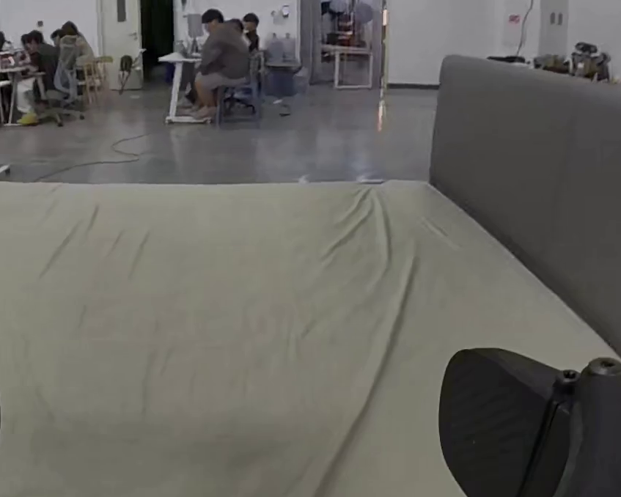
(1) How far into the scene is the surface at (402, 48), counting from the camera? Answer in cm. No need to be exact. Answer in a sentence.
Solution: The camera sees the surface at (402, 48) at a depth of 704cm.
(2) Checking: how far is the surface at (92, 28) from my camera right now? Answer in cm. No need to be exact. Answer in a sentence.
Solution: From where the picture was taken, the surface at (92, 28) is about 569cm away.
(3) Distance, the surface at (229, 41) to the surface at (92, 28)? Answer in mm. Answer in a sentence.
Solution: As the crow flies, the surface at (229, 41) to the surface at (92, 28) is 3740mm.
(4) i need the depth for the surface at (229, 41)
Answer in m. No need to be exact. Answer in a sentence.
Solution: The range from the camera to the surface at (229, 41) is 3.87m.
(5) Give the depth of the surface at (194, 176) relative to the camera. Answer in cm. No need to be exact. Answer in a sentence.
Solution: The surface at (194, 176) has a depth from the camera of 295cm.
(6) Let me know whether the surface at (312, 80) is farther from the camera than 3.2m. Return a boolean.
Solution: True
